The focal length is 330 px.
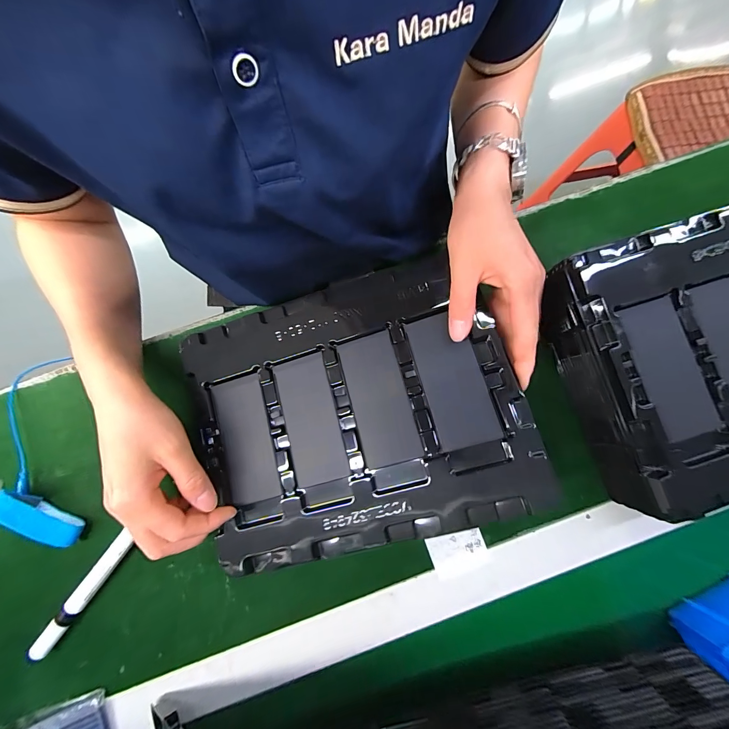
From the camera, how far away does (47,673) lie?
0.280 m

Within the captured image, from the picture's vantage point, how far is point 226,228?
216 mm

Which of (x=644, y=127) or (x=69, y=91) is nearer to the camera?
(x=69, y=91)

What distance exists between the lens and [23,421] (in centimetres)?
31.9

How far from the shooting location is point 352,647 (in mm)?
279

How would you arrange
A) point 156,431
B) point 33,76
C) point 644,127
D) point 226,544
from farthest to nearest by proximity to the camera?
point 644,127, point 226,544, point 156,431, point 33,76

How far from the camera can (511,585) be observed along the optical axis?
11.59 inches

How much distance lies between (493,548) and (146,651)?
12.52 inches

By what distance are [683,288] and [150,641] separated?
21.06 inches

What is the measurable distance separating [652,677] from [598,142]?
104.3 centimetres

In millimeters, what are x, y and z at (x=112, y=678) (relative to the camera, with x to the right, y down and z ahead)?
(-216, 269, 279)

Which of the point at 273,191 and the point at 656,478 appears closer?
the point at 273,191

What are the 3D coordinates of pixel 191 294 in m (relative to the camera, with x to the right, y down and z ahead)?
(-0.271, -0.110, 0.512)

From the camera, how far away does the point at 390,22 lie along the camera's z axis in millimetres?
154

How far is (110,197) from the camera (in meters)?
0.221

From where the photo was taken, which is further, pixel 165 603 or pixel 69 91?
pixel 165 603

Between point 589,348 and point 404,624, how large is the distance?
0.284 meters

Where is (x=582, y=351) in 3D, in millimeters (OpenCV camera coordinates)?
(187, -11, 279)

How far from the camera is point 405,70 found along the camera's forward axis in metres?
0.167

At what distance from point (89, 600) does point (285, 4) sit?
17.29 inches

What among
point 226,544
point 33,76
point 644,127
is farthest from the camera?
point 644,127

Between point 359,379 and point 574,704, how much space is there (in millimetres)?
261

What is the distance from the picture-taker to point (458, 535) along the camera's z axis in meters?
0.299
